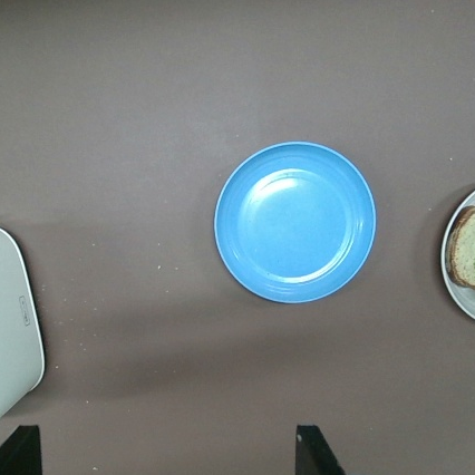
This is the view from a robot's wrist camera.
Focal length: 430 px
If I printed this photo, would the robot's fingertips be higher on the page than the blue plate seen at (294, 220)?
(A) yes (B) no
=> B
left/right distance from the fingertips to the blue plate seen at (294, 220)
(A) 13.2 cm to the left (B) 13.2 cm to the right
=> B
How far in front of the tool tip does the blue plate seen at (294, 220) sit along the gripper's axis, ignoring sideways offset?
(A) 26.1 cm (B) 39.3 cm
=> B
